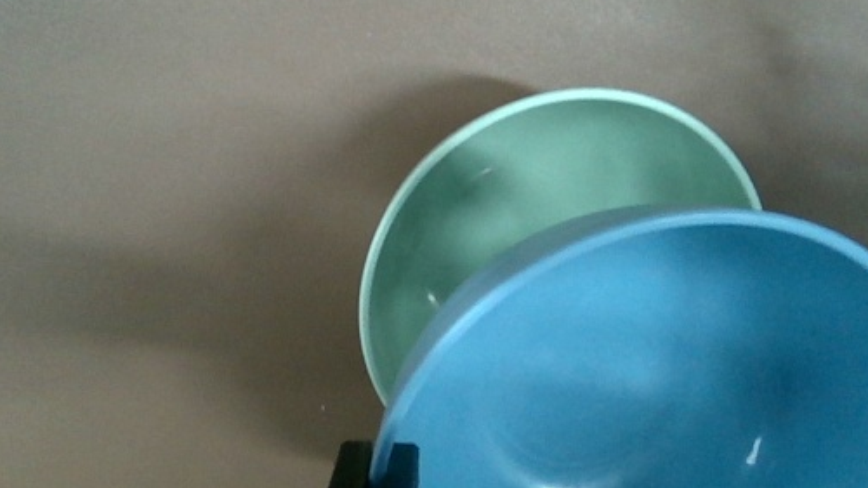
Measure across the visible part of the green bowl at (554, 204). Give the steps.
Actual span: about 11.1 cm
Opposite edges: (360, 298), (697, 122)
Span in pixels = sqrt((697 - 360)^2 + (298 - 122)^2) = 380 px
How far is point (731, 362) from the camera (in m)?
0.185
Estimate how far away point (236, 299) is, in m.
0.247
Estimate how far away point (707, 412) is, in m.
0.192
